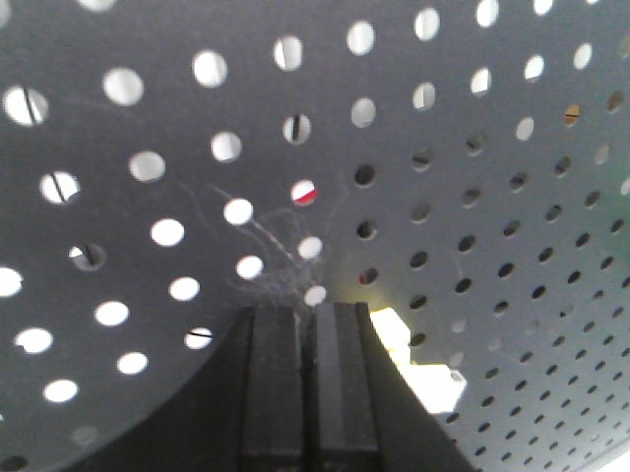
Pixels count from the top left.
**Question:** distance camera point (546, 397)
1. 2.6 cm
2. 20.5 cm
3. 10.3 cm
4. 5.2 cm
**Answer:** 2.

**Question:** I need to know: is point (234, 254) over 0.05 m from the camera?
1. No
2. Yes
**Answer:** 2.

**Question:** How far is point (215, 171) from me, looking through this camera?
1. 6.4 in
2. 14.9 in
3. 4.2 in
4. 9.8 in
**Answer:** 3.

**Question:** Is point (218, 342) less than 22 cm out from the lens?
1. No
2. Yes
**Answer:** 2.

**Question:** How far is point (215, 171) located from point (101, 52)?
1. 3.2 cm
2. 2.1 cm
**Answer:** 1.

